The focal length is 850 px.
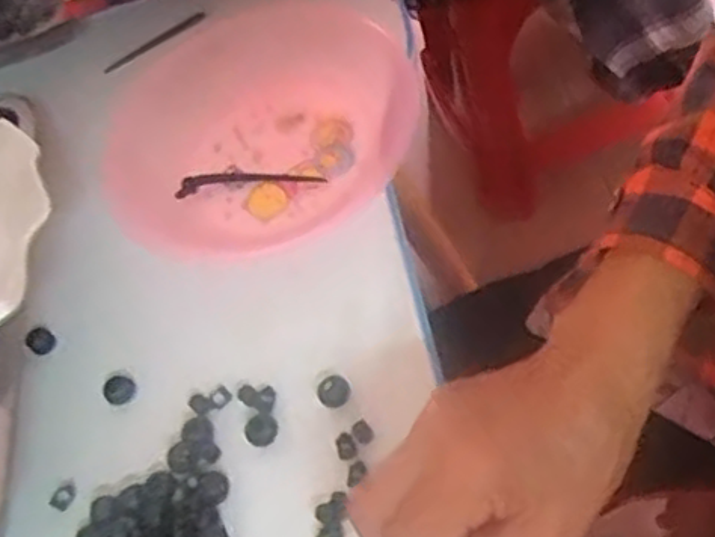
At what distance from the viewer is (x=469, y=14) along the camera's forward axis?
94.5 centimetres

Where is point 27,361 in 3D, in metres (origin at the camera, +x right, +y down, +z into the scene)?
(-0.180, 0.049, 0.522)

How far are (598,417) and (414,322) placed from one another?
14.4 cm

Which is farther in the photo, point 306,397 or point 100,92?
point 100,92

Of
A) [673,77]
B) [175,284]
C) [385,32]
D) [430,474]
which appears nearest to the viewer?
[430,474]

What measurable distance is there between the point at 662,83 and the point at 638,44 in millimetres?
61

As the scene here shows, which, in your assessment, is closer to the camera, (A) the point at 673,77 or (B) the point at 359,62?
(B) the point at 359,62

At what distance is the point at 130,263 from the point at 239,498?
0.547ft

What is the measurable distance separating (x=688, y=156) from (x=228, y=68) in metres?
0.32

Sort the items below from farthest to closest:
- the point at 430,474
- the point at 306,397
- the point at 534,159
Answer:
the point at 534,159 > the point at 306,397 > the point at 430,474

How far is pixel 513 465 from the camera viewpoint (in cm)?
33.5

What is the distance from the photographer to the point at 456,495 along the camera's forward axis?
1.096 ft

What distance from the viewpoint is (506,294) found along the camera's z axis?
571 millimetres

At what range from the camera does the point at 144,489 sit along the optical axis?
451 millimetres

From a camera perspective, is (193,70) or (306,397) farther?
(193,70)

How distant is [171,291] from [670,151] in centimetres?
29.5

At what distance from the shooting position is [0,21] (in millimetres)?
553

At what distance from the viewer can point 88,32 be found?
657mm

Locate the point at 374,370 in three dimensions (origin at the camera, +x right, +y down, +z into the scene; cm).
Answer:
(1.1, 5.2, 46.1)

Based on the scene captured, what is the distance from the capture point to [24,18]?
1.796 ft

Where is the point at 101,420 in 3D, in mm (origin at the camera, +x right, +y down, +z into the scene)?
(-131, 77, 492)

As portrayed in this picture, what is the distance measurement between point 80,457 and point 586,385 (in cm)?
27.3

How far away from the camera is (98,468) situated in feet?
1.57
